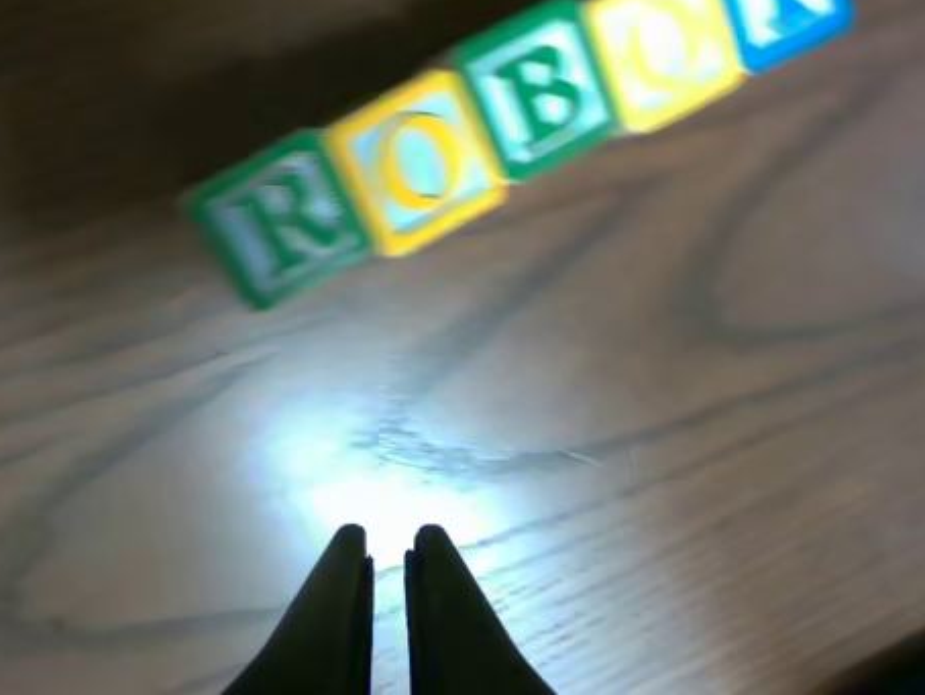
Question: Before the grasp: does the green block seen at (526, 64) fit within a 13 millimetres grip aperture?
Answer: No.

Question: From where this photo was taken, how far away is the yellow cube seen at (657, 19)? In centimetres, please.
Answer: Roughly 14.0 centimetres from the viewpoint.

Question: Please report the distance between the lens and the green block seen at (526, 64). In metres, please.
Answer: Approximately 0.137 metres.

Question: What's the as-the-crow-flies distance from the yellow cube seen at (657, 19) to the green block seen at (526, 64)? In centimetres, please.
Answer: They're about 3.1 centimetres apart.

